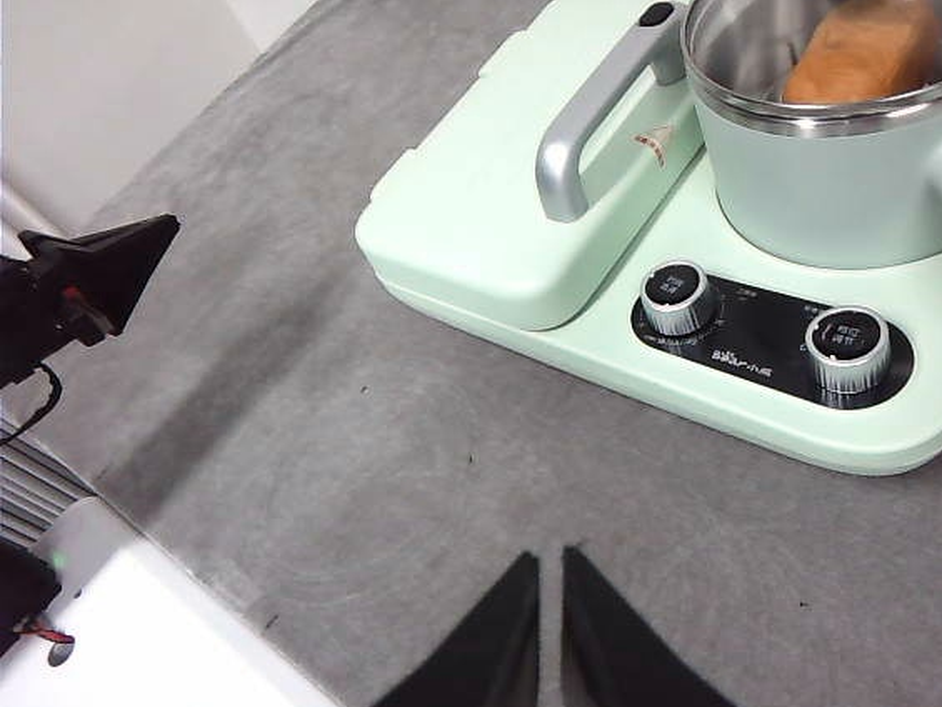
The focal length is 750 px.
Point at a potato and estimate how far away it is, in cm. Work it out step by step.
Location: (859, 54)
Edge pixels: (802, 52), (936, 52)
Apparent span = 936 − 802 = 134 px
True span ≈ 5.9 cm
Distance = focal length × true span ÷ apparent span = 750 × 5.9 ÷ 134 = 33.0 cm
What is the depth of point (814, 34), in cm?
34.8
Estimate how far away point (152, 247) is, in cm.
45.4
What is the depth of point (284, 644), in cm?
41.5
